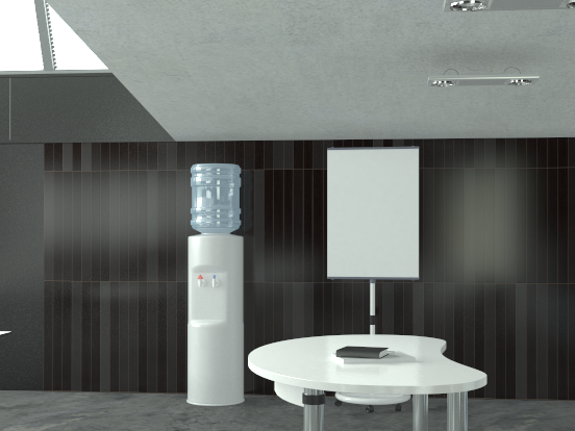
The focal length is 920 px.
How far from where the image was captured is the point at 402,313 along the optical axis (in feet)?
23.1

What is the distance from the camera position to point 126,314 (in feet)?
23.9

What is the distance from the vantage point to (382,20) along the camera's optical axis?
187 inches

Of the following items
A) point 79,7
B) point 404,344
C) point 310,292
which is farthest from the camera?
point 310,292

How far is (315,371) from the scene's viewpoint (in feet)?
11.3

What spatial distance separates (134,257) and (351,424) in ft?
7.48

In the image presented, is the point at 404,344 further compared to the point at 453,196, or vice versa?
the point at 453,196

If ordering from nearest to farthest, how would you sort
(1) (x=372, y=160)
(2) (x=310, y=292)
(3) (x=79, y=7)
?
(3) (x=79, y=7), (1) (x=372, y=160), (2) (x=310, y=292)

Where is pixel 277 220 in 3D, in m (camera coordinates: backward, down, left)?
(-7.16, 0.04, 0.08)

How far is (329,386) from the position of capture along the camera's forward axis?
319 centimetres

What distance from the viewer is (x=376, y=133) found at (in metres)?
6.94

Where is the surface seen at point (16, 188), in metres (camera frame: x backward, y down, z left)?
(-7.43, -0.21, 2.17)

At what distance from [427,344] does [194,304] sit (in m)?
2.85

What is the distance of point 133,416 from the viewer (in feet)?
20.8

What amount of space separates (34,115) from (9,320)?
1.65m

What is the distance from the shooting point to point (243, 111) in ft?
21.1

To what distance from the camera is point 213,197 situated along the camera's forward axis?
22.2ft

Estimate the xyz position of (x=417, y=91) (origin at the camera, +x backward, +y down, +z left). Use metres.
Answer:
(-5.90, -0.79, -0.83)

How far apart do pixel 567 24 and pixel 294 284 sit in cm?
315

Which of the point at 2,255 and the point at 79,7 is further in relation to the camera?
the point at 2,255

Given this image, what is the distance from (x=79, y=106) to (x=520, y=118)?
3.41m

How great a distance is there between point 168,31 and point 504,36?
180 centimetres

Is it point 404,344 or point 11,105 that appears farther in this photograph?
point 11,105
